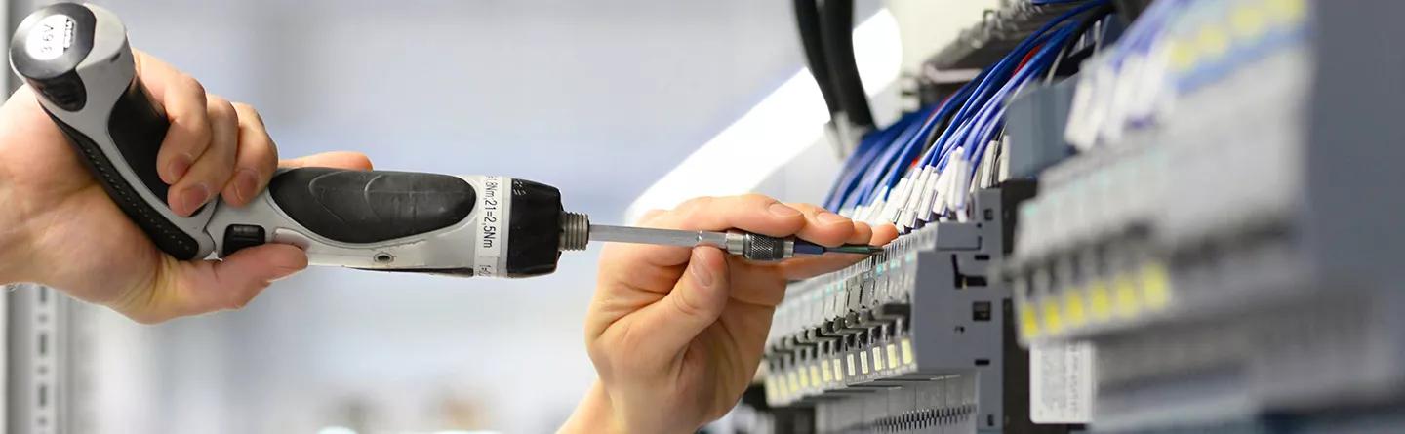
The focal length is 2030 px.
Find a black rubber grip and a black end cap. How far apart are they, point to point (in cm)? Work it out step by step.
Black rubber grip: pixel (371, 203), depth: about 84.7 cm
Black end cap: pixel (534, 229), depth: about 85.7 cm
Difference in the image plane: about 6.8 cm
Depth difference = 85.7 - 84.7 = 1.0 cm
Total distance = sqrt(difference in the image plane^2 + depth difference^2) = sqrt(6.8^2 + 1.0^2) = 6.9 cm
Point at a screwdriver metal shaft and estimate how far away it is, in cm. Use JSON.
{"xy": [722, 242], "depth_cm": 86.4}
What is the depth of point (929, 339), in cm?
80.7
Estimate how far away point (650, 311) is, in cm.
93.9
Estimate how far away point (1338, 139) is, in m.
0.54
